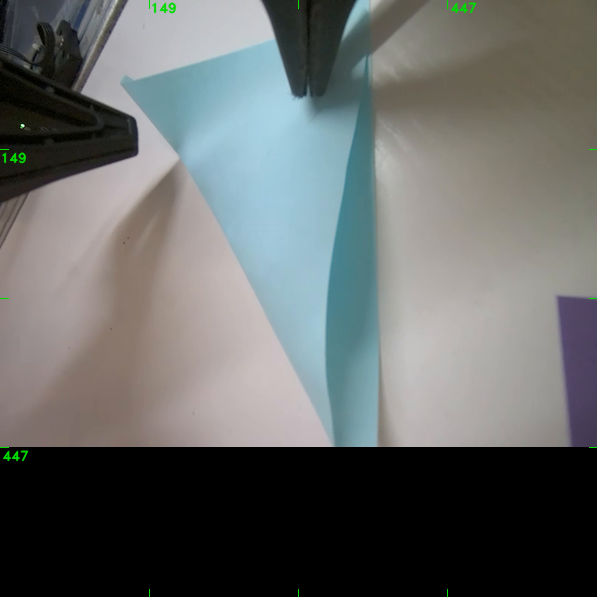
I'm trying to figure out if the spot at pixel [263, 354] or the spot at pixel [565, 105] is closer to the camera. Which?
the spot at pixel [565, 105]
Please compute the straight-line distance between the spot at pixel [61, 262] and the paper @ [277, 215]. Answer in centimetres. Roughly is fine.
~23cm
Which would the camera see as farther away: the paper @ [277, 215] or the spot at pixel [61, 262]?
the spot at pixel [61, 262]
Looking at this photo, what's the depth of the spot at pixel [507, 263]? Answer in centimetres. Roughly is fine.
~6cm
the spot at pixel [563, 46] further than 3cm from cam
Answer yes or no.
yes
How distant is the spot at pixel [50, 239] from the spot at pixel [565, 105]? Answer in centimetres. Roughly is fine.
~36cm
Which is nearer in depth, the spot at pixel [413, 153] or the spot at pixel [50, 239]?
the spot at pixel [413, 153]
